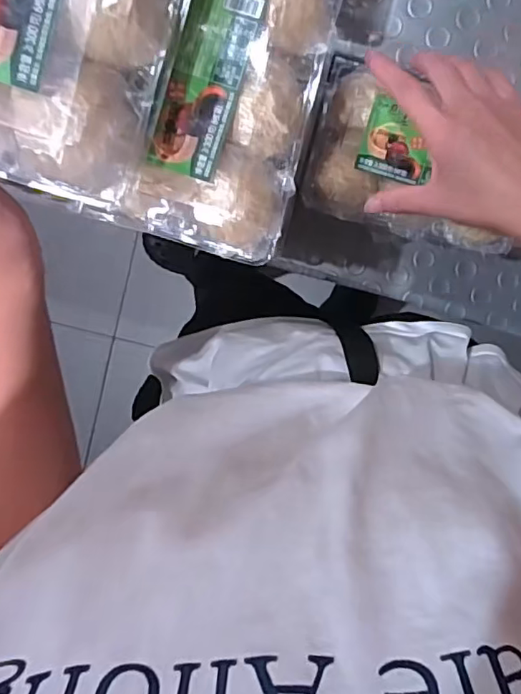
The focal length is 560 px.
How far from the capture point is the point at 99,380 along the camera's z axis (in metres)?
1.365

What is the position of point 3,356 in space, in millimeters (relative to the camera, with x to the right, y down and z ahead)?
(-146, 4, 340)

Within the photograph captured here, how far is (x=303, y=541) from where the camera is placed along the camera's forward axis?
0.232m

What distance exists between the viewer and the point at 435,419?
315mm

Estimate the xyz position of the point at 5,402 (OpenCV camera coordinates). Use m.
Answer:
(-0.147, 0.031, 0.349)

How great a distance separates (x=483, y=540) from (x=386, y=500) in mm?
43

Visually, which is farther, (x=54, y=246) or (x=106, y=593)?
(x=54, y=246)

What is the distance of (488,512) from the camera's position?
0.801 ft

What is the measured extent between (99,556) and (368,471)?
0.120m

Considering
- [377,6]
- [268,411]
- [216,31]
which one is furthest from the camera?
[377,6]

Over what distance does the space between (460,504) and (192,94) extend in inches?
9.60

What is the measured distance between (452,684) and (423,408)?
162mm

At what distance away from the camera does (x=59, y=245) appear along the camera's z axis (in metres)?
1.260

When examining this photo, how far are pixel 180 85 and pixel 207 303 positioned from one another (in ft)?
2.491

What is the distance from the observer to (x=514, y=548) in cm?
22.5

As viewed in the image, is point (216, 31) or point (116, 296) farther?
point (116, 296)

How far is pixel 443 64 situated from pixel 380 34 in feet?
0.494

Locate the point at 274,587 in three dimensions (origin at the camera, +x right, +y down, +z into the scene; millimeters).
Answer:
(6, 88, 216)

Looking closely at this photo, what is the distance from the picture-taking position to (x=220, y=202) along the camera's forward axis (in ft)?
0.990

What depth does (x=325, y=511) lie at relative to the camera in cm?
24.5

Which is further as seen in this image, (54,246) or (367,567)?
(54,246)

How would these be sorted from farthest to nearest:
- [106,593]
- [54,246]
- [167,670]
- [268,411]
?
[54,246] → [268,411] → [106,593] → [167,670]

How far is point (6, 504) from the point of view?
1.181 feet
